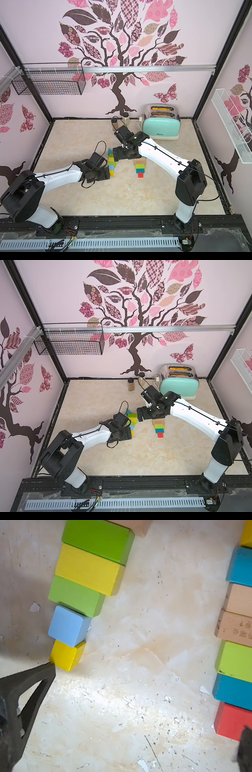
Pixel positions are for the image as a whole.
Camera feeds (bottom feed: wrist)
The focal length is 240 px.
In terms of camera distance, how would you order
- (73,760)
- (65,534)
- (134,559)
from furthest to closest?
(73,760), (134,559), (65,534)

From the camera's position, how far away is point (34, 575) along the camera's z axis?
25.6 cm

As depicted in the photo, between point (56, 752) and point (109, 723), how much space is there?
0.07m

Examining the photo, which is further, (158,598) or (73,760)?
(73,760)

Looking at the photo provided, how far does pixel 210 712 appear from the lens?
0.836 ft

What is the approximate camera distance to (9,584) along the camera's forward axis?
263 millimetres

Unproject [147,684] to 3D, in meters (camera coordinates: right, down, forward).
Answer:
(0.022, 0.036, 0.261)

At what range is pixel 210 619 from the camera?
0.772 ft

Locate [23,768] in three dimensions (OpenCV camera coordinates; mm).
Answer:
(-125, 137, 311)

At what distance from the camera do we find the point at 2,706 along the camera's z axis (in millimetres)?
178

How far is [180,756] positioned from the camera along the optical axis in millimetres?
271

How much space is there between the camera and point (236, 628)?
219 mm

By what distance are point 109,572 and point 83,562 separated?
2.7 cm

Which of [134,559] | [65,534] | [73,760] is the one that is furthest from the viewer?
[73,760]

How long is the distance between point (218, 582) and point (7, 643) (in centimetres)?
24.1

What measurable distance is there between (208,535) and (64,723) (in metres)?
0.24

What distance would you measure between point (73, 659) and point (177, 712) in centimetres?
12.0

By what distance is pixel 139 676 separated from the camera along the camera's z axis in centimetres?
26.0

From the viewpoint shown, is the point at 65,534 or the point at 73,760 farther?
the point at 73,760

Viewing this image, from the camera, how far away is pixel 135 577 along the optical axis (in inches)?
9.40

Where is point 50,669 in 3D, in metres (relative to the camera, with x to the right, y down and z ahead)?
(-0.075, 0.020, 0.239)

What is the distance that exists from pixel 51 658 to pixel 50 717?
0.260 ft
